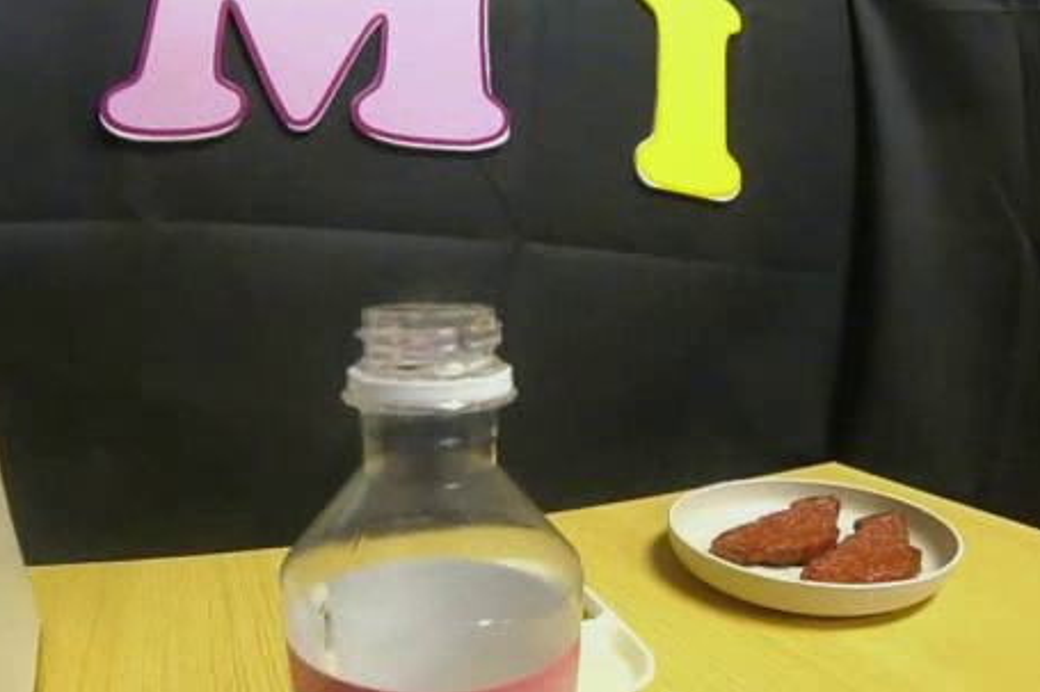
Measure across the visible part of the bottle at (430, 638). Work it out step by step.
Actual size ≈ 5.5 cm
Opposite edges: (286, 638), (579, 638)
Size in pixels = 579 - 286 = 293 px
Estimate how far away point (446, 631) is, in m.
0.124
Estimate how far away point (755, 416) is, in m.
0.899
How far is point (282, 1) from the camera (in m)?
0.510
